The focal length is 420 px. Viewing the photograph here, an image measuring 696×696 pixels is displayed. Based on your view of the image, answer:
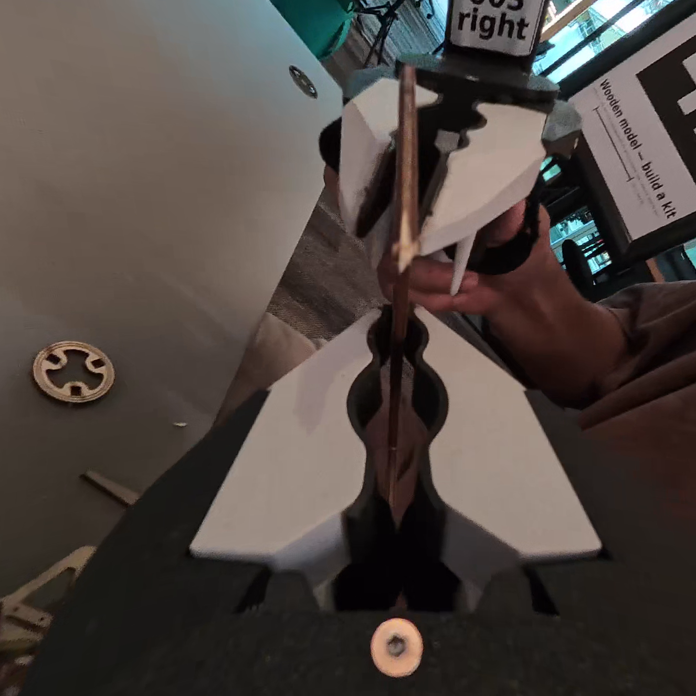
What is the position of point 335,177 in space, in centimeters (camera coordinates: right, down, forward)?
(-0.5, -13.8, 35.1)

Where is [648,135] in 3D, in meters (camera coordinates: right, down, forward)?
(0.312, -0.218, 0.397)

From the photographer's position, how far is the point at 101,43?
0.27 meters

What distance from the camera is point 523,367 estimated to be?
34.9 centimetres

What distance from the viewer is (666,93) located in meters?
0.39

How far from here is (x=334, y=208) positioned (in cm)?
168.2

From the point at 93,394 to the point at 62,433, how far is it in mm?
17

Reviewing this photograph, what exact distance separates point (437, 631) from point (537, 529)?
0.079 feet

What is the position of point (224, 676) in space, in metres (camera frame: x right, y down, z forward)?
(-0.013, 0.037, 0.049)

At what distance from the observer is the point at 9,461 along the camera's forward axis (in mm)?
155

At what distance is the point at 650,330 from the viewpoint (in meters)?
0.32

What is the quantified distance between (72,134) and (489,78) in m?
0.20

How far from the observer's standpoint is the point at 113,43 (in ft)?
0.90

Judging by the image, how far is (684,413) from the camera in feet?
0.75

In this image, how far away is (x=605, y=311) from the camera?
1.124ft

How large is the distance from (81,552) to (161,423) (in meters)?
0.07

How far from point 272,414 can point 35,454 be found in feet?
0.37
